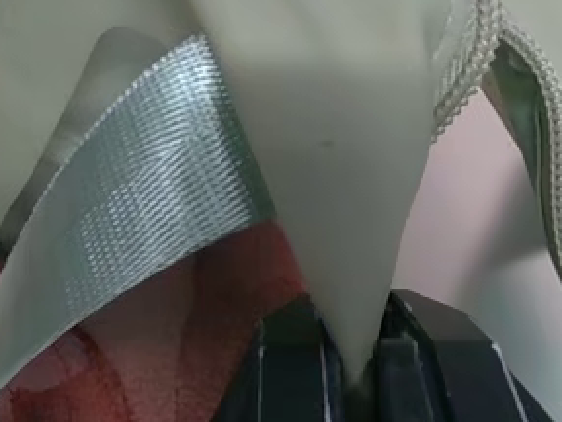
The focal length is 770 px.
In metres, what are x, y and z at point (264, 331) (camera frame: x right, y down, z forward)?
(-0.002, 0.013, 0.083)

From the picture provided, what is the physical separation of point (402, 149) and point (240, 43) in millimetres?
20

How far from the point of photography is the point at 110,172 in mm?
82

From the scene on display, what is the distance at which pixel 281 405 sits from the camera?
69 mm

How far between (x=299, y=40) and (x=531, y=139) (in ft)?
0.14

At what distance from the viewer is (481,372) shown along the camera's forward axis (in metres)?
0.08

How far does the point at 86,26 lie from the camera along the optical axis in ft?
0.36

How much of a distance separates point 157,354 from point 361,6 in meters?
0.08

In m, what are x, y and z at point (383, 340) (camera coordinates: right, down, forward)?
(0.011, 0.014, 0.083)

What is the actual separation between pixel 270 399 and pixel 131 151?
3.0 centimetres

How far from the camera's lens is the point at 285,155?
0.08 m

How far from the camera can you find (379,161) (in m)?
0.08

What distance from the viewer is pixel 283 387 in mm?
72

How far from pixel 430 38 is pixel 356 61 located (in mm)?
13

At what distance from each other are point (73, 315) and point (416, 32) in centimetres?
4.8

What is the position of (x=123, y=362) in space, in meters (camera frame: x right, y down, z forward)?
(-0.028, 0.027, 0.138)

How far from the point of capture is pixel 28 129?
12.6cm

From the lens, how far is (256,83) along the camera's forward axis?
76 mm
